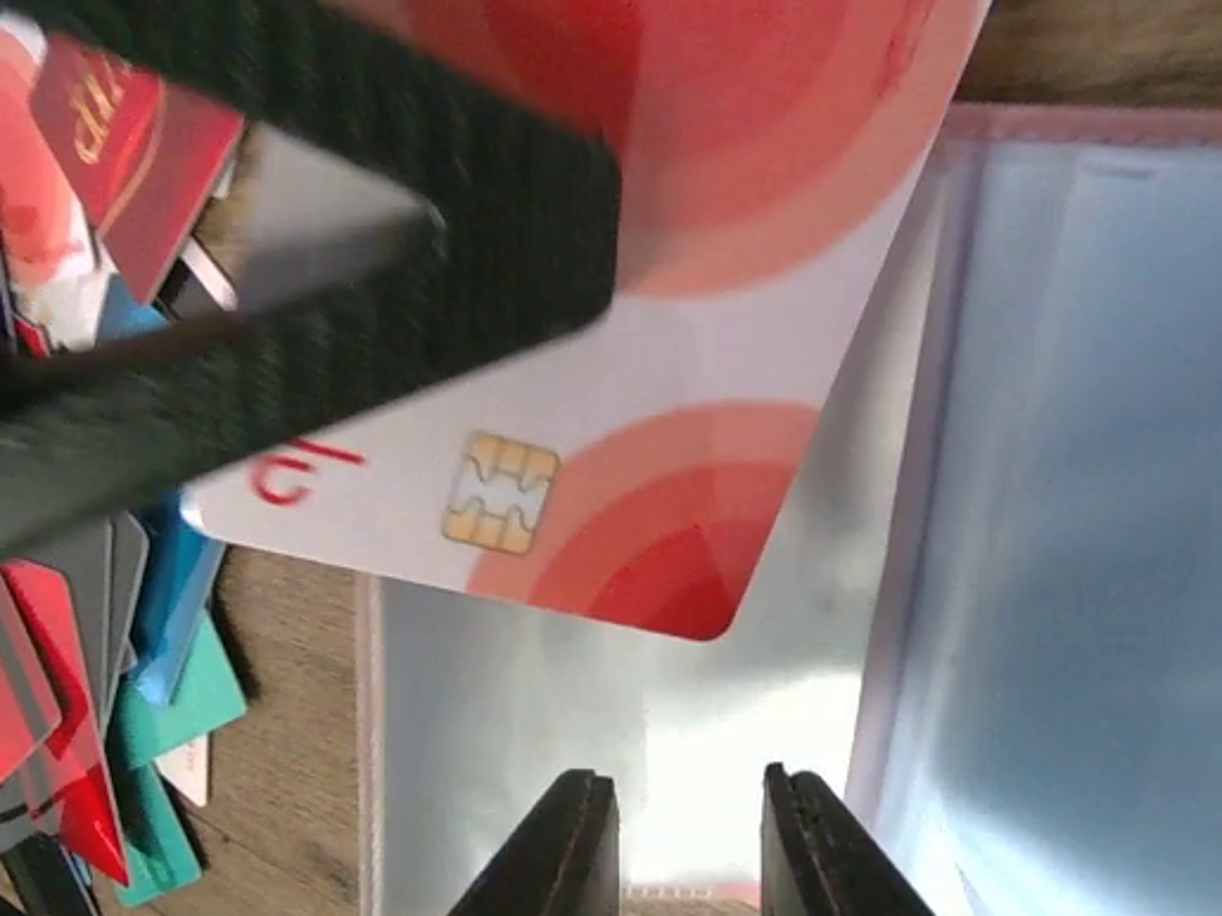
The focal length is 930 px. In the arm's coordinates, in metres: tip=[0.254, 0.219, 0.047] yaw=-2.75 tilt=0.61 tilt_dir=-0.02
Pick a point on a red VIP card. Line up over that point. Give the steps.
Red VIP card: pixel (143, 145)
Spot straight below the gripper: (814, 715)
Error right in the picture ~ -0.138 m
Error up in the picture ~ 0.082 m
Picture right, in the arm's axes = (cos(yaw), sin(yaw)) = (cos(-2.75), sin(-2.75)) = (-0.924, -0.382)
Picture up, in the arm's axes = (-sin(yaw), cos(yaw)) = (0.382, -0.924)
Move = error right * picture right + error up * picture up = -0.138 * (-0.924, -0.382) + 0.082 * (0.382, -0.924) = (0.159, -0.023) m
Goal = tip + move = (0.254, 0.219) + (0.159, -0.023) = (0.413, 0.196) m
Length of the move = sqrt(0.159**2 + (-0.023)**2) = 0.161 m
Lined up before the move (within 0.02 m)? 0.161 >= 0.02, so no
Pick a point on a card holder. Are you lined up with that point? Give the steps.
Card holder: pixel (1144, 758)
Spot straight below the gripper: (814, 715)
Error right in the picture ~ 0.039 m
Error up in the picture ~ 0.007 m, ignoring height (the point only appears below the landing spot because of the viewpoint)
Picture right, in the arm's axes = (cos(yaw), sin(yaw)) = (cos(-2.75), sin(-2.75)) = (-0.924, -0.382)
Picture up, in the arm's axes = (-sin(yaw), cos(yaw)) = (0.382, -0.924)
Move = error right * picture right + error up * picture up = 0.039 * (-0.924, -0.382) + 0.007 * (0.382, -0.924) = (-0.033, -0.021) m
Goal = tip + move = (0.254, 0.219) + (-0.033, -0.021) = (0.221, 0.198) m
Length of the move = sqrt((-0.033)**2 + (-0.021)**2) = 0.039 m
Lined up (within 0.02 m)? 0.039 >= 0.02, so no
